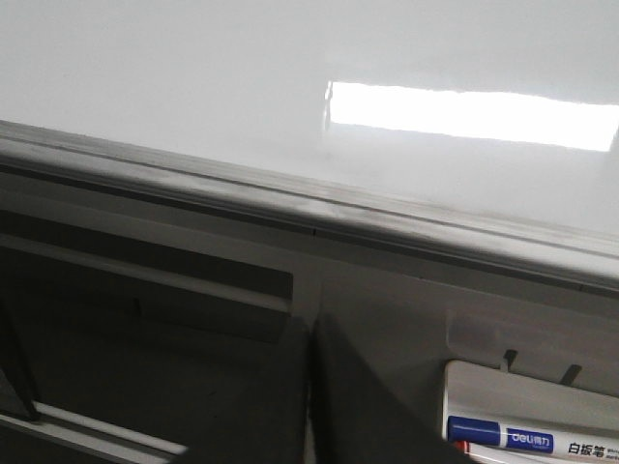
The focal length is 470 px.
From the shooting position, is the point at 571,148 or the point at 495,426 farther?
the point at 495,426

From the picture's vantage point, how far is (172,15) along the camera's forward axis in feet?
0.870

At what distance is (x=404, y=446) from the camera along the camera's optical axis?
6.4 centimetres

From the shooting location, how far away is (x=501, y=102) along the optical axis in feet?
0.765

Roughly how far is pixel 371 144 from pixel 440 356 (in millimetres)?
176

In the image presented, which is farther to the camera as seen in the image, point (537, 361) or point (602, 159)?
point (537, 361)

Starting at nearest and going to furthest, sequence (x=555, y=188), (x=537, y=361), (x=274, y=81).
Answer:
(x=555, y=188), (x=274, y=81), (x=537, y=361)

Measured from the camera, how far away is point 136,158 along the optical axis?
0.247m

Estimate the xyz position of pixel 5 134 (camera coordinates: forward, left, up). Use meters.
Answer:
(0.257, 0.166, 0.047)

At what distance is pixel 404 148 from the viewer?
0.768ft

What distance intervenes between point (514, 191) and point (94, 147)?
0.212 meters

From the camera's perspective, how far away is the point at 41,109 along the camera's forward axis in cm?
26.1

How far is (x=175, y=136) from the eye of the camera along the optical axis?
24.9 cm

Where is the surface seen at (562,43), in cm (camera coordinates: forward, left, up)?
(23.6, -12.3, 8.8)

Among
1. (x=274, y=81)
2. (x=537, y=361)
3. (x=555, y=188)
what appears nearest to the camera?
(x=555, y=188)

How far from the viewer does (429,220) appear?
8.88 inches

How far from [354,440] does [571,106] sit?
218 mm

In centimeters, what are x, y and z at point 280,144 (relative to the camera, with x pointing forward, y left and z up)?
(24.2, 1.7, 4.0)

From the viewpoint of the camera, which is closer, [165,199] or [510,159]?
[510,159]

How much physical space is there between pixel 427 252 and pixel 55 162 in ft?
0.652

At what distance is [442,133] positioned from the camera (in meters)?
0.233

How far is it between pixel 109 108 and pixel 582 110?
0.240 metres

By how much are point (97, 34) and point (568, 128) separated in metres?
0.254
